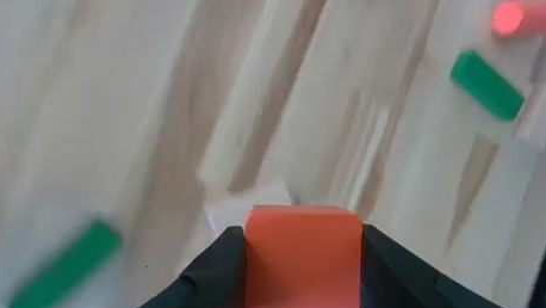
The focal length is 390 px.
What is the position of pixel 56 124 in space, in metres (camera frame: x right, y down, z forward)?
(-0.140, -0.019, 0.247)

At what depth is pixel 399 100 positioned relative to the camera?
336mm

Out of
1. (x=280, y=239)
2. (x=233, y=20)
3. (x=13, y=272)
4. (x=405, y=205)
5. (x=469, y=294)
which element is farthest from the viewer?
(x=405, y=205)

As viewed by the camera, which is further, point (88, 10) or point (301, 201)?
point (301, 201)

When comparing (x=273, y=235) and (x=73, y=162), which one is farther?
(x=73, y=162)

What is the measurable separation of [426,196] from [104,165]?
0.877 ft

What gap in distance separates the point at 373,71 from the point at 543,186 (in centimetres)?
22.7

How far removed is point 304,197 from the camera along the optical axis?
0.306 m

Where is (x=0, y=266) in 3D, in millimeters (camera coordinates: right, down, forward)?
(-174, 72, 236)

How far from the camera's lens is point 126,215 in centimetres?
26.2

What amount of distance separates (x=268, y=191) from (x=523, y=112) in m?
0.273

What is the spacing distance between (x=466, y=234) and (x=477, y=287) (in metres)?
0.055

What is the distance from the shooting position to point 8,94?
0.239 meters

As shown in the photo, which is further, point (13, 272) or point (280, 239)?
point (13, 272)

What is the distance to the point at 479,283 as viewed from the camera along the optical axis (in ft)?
1.204

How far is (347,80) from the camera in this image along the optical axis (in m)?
0.319

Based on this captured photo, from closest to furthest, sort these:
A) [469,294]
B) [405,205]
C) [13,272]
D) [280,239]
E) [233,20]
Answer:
[469,294] → [280,239] → [13,272] → [233,20] → [405,205]

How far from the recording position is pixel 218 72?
0.930 feet

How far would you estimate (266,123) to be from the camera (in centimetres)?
29.6

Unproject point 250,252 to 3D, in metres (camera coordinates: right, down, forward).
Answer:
(-0.006, 0.025, 0.097)

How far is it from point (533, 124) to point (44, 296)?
0.437 meters

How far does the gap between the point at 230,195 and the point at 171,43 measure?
0.378 feet

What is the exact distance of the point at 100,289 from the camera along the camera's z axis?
0.838 ft
